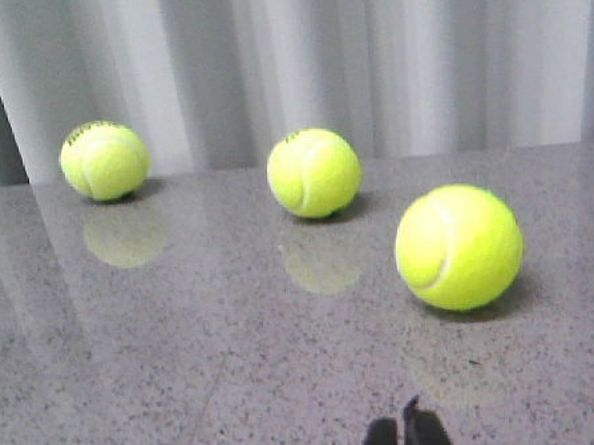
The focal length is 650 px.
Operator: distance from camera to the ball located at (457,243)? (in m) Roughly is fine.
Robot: roughly 0.32m
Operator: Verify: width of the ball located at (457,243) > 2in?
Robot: yes
